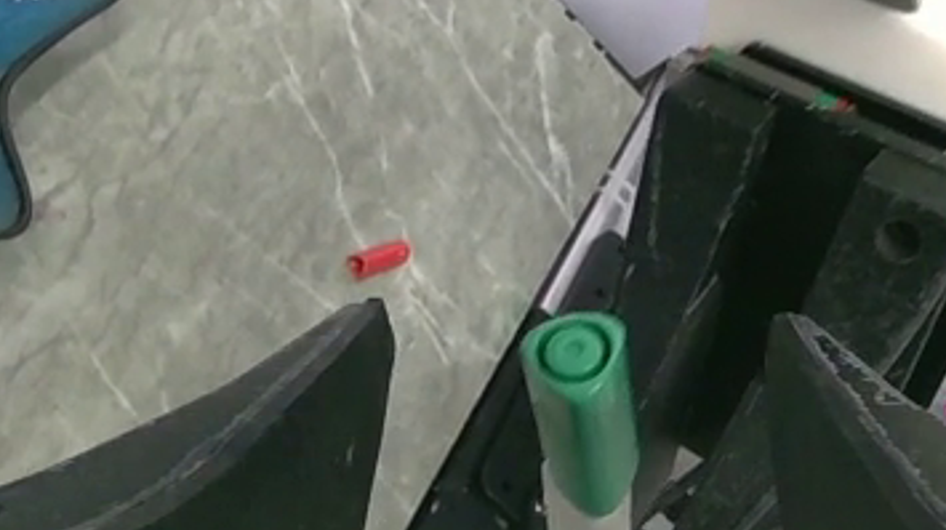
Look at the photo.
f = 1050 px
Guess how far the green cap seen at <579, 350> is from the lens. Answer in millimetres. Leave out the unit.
123

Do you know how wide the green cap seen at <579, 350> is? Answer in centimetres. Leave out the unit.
1.2

